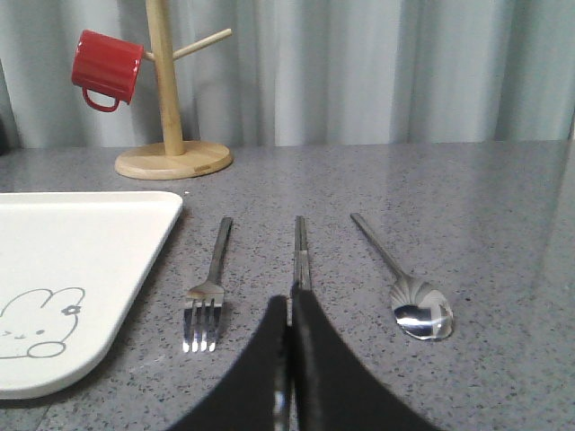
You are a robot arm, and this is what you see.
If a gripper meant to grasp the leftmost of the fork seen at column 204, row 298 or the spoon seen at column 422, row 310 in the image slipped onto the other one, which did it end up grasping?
the spoon
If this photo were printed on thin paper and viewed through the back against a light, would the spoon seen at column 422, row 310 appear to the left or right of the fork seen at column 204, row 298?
left
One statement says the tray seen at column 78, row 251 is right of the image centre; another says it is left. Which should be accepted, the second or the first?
the second
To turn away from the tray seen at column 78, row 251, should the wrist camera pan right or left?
right
